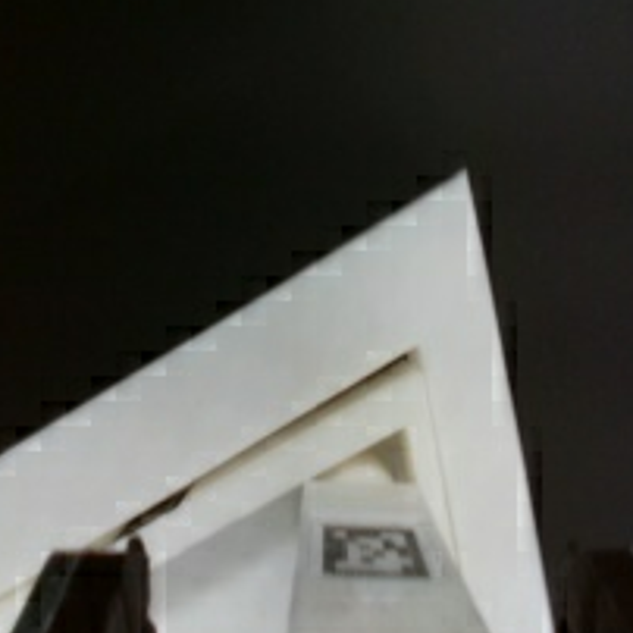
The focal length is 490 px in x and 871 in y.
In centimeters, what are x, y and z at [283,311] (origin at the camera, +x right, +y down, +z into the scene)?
(-0.9, -0.1, 13.0)

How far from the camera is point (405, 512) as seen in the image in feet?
0.39

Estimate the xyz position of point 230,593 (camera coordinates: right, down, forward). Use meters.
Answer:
(-0.027, 0.050, 0.157)

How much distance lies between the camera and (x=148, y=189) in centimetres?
15.7

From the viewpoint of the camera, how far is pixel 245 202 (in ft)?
0.52

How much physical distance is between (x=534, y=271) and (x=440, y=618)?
0.10m

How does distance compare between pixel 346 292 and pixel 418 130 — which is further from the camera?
pixel 418 130

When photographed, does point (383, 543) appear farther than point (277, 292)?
No

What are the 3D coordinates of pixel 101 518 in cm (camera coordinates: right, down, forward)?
(-5.7, 3.0, 13.3)

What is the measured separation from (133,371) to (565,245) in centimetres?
13.9

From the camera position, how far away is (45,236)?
0.519 feet

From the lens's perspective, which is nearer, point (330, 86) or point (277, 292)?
point (277, 292)

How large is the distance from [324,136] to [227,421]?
0.195 feet

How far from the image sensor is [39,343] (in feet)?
0.52

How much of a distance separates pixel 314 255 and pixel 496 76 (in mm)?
65

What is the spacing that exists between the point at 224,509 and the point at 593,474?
0.12m

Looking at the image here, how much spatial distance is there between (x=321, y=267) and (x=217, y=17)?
6.1 cm

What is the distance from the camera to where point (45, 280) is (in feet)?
0.52

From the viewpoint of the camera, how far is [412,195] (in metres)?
0.16

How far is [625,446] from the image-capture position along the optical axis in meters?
0.16

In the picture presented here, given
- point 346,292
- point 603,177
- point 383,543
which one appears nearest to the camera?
point 383,543

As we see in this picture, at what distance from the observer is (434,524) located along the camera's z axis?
11.5 centimetres

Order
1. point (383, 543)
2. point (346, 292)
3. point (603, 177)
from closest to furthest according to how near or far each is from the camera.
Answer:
point (383, 543) < point (346, 292) < point (603, 177)
